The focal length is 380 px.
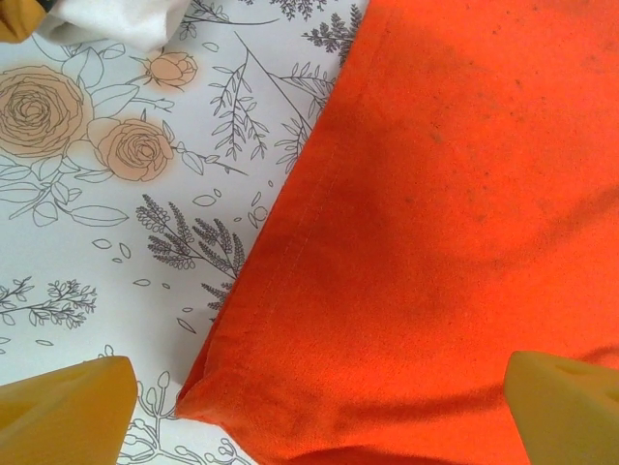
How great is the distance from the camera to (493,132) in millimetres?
191

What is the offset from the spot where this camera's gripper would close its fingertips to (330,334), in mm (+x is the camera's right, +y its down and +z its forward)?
(5, 7, 61)

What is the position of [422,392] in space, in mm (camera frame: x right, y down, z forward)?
(46, 68, 159)

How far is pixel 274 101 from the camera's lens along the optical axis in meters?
0.170

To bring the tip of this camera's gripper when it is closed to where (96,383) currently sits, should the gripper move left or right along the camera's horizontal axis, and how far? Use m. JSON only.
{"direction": "left", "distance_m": 0.048}

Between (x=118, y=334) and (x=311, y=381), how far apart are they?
77 mm

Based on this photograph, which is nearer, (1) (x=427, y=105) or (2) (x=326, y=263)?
(2) (x=326, y=263)

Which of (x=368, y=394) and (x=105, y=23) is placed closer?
(x=105, y=23)

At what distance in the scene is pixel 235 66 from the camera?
0.554 feet

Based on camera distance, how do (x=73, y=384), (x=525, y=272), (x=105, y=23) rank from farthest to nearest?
(x=525, y=272), (x=105, y=23), (x=73, y=384)

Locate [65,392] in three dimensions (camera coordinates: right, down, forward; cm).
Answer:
(-4.8, 3.1, 7.2)

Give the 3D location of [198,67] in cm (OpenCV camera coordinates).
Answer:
(-5.0, -7.3, 16.5)

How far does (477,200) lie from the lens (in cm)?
18.3

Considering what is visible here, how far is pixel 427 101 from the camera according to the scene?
0.185 meters

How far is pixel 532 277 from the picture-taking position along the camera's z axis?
0.181 meters

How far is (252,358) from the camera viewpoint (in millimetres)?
146

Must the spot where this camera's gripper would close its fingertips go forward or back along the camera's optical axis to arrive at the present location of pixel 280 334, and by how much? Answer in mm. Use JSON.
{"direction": "forward", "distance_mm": 57}

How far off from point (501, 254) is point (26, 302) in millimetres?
201

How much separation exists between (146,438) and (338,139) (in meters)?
0.144

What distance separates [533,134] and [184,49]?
0.584ft

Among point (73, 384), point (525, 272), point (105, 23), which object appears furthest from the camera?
point (525, 272)

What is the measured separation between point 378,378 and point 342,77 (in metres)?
0.135

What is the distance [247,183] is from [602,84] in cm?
20.8

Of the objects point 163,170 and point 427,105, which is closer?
point 163,170

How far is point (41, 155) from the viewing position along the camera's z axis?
14.6cm

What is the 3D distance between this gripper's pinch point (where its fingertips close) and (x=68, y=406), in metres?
0.053

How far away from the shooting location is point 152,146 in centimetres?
15.6
